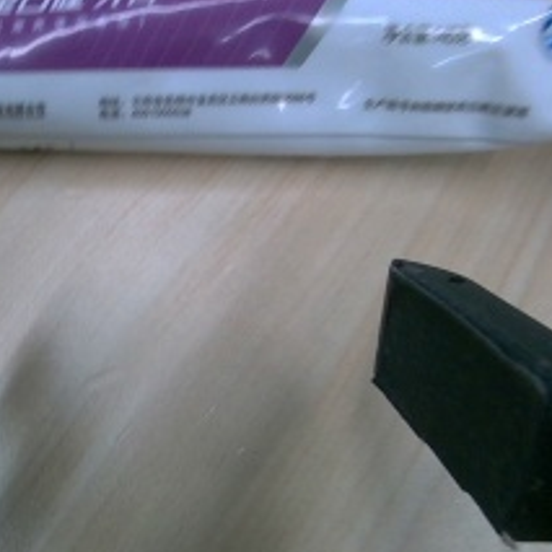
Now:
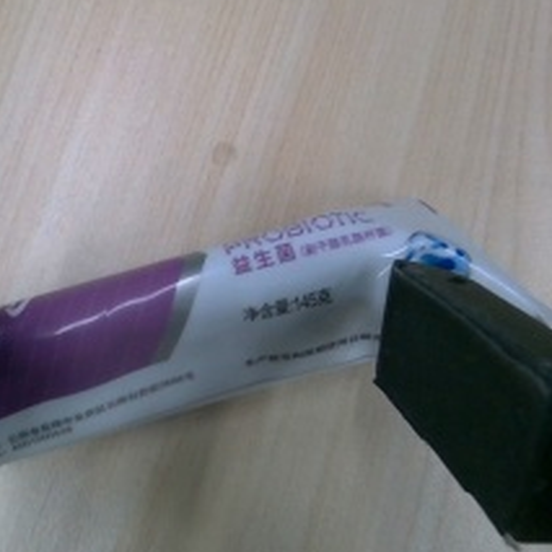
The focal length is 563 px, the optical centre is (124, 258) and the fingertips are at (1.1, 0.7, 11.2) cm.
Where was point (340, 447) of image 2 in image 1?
[425, 240]
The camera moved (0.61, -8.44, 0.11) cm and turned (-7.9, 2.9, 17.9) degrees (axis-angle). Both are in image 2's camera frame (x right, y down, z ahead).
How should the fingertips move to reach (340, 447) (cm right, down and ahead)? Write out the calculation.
Same point in image 1: (425, 240)
Lens distortion: small
Without the rotation = (425, 240) rotated by (7.9, -2.9, -17.9) degrees = (365, 76)
Disparity in y = 76 - 447 = -371 px
Pixels from centre = 76 - 258 = -182 px
Depth = (focal length × move down - pixels from centre × move ahead) / disparity = (563 × (-8.44) - (-182) × 0.11) / (-371) = (-4751.72 - (-20.02)) / (-371) = -4731.7 / (-371) = 12.8 cm
Right of the camera = (x - centre x) × depth / focal length = (340 - 124) × 12.8 / 563 = 4.9 cm
Down from the camera = (y - centre y) × depth / focal length = (447 - 258) × 12.8 / 563 = 4.3 cm
From the fingertips = (right, down, depth) - fingertips = (4.9, 4.3, 12.8) - (1.1, 0.7, 11.2) = (3.8, 3.6, 1.6) cm
Between the fingers? no
